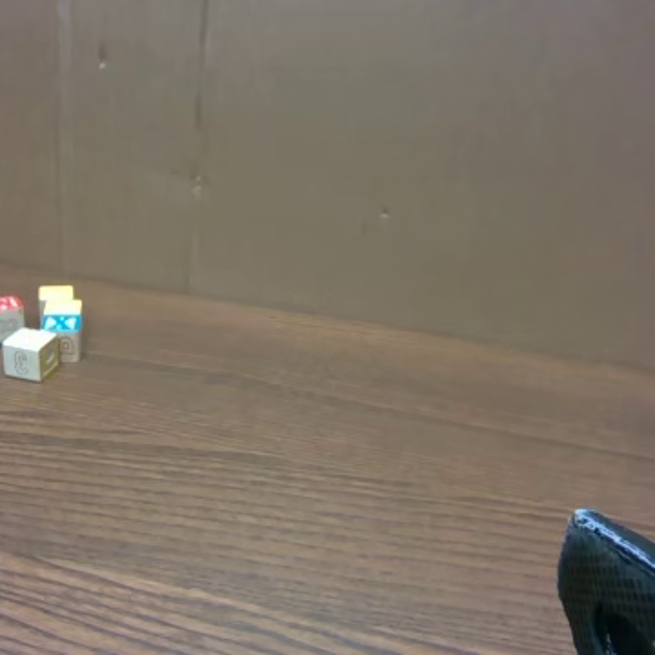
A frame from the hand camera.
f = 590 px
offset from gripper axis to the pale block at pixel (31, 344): 186 mm to the left, then 130 mm down
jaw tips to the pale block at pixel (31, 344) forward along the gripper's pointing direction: 331 mm
